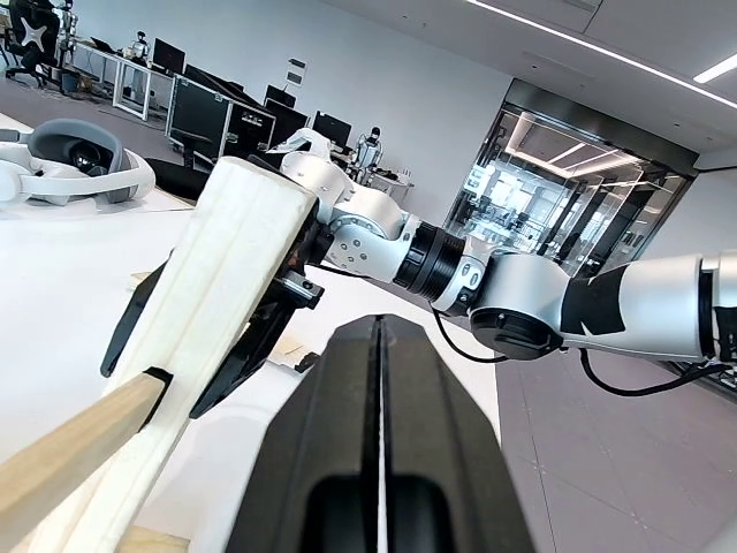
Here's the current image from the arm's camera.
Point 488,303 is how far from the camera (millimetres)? 282 millimetres
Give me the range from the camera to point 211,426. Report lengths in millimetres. 297 millimetres
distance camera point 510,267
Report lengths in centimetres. 29 centimetres
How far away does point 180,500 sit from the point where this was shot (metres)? 0.24 metres
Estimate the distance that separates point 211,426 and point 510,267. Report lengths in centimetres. 28 centimetres
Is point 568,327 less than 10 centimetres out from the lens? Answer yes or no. no
